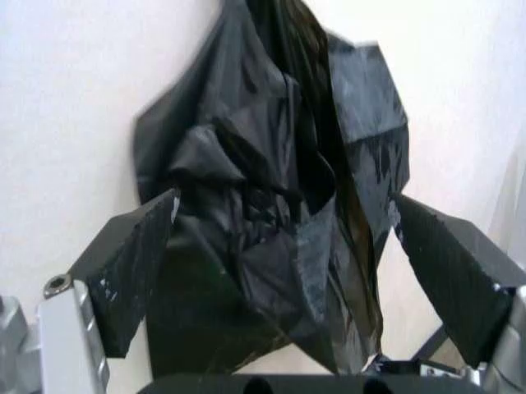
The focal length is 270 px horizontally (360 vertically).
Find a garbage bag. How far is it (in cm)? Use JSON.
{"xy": [309, 282], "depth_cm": 21.1}
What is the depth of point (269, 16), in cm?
26.4
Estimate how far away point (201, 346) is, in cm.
30.9
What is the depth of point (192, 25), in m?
0.26
